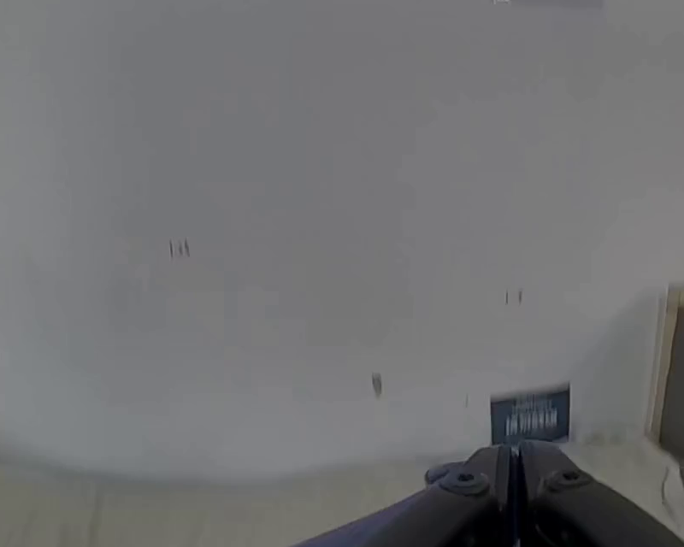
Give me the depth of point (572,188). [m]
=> 0.815 meters
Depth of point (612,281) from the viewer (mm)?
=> 858 millimeters
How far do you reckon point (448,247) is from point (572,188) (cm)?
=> 26.0 centimeters
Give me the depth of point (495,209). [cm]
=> 83.3 centimeters
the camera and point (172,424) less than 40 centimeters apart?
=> no
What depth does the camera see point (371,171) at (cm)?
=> 82.6 centimeters
